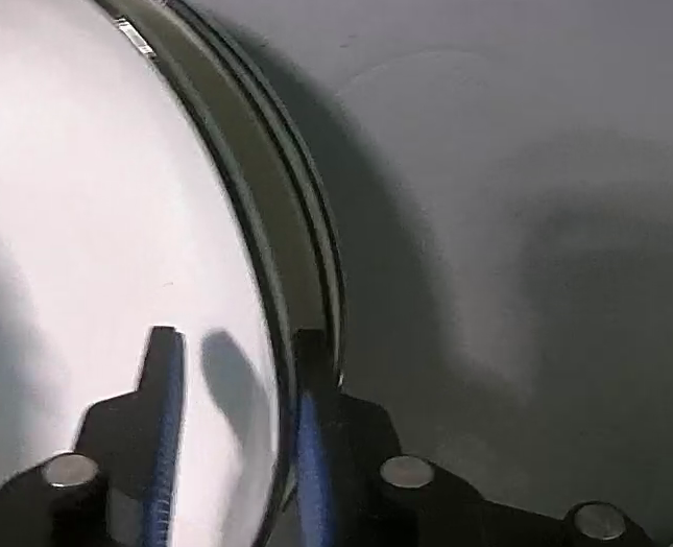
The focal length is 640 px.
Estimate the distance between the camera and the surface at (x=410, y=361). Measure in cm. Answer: 16.8cm
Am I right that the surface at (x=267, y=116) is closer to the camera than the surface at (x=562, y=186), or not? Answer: yes
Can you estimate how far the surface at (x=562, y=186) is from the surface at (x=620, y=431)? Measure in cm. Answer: 7.2cm
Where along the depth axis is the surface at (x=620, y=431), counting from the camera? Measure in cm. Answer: 16.4cm
